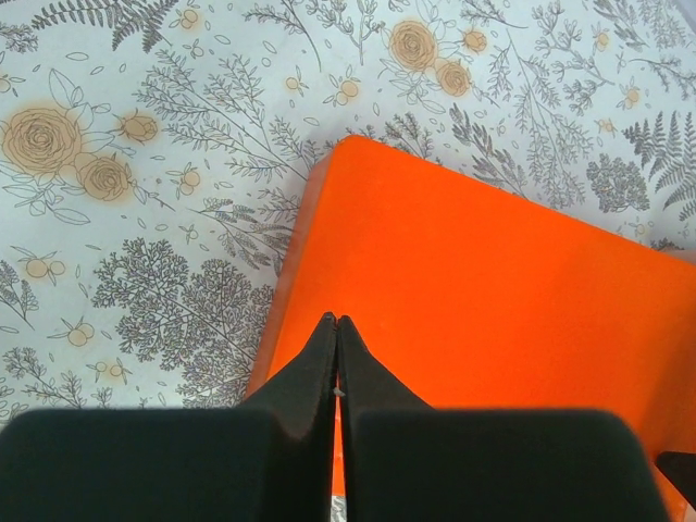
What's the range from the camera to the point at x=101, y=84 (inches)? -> 11.5 in
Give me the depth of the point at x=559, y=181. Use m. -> 0.395 m
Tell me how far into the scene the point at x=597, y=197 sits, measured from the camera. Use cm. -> 40.7 cm
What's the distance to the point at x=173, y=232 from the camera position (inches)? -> 11.8 in
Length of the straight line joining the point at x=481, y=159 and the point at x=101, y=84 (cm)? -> 27.5 cm
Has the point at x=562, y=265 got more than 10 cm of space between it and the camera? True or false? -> true
